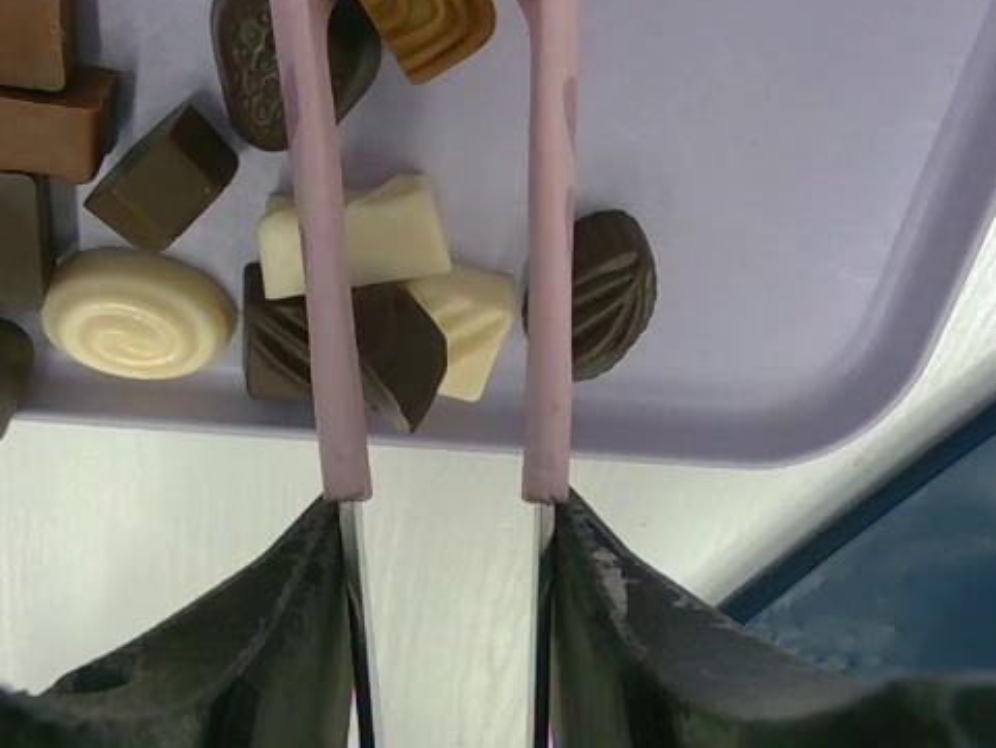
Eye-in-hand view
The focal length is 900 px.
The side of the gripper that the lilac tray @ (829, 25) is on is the right.
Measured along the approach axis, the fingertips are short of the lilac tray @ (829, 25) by three inches.
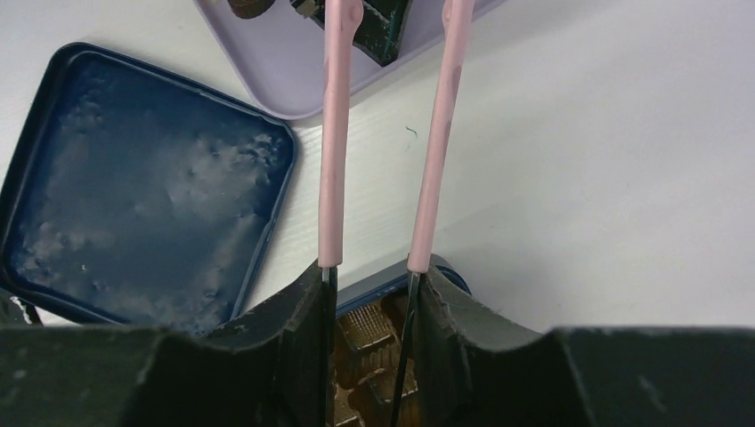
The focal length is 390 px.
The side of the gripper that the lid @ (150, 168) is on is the left.
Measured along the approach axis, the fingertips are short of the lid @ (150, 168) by five inches.
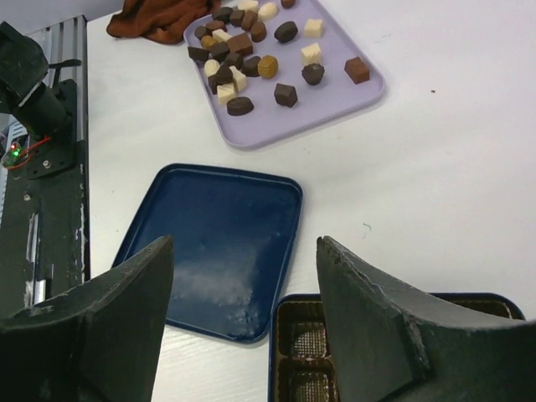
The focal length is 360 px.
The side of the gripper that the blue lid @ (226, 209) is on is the left.
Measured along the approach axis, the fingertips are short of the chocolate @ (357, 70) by fourteen inches.
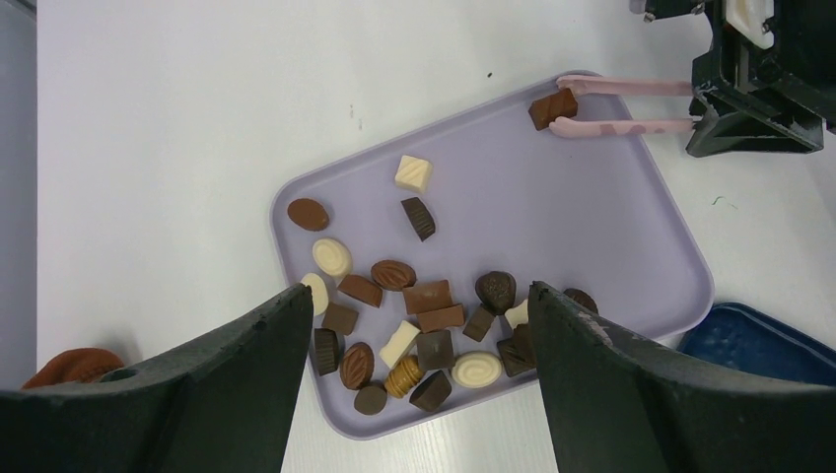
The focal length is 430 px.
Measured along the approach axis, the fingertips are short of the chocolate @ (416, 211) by six inches.
